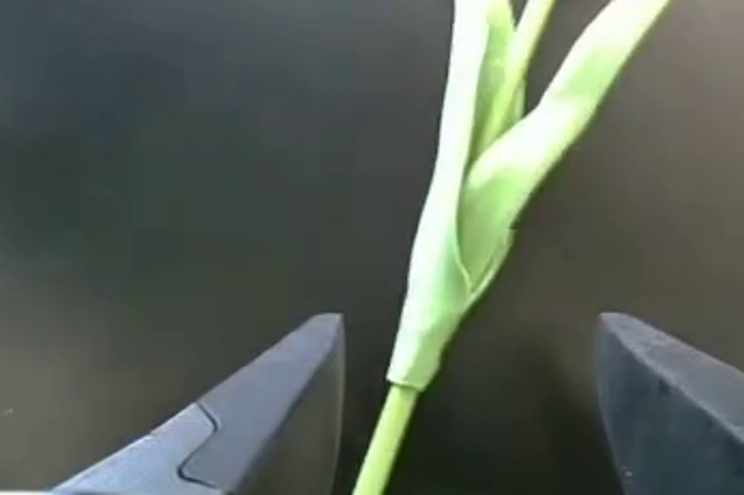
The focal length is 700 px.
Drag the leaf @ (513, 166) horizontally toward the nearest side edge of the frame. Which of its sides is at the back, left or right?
left
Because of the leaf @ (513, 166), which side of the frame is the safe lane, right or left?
left
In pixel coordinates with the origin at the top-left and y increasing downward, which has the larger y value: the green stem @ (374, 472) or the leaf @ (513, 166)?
the green stem
